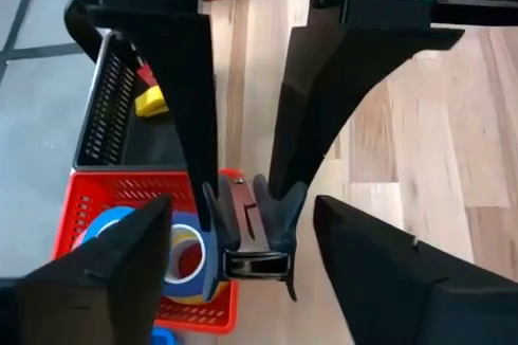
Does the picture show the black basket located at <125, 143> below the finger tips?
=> no
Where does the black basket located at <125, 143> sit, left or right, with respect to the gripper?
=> left
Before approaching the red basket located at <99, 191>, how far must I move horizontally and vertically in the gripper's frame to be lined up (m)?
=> left by 0.116 m, down by 0.081 m
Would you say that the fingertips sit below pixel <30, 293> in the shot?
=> no
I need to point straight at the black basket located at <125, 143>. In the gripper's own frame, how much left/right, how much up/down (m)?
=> left by 0.103 m, down by 0.052 m
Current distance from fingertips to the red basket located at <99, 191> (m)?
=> 0.236 m
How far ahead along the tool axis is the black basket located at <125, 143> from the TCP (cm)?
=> 24.3 cm
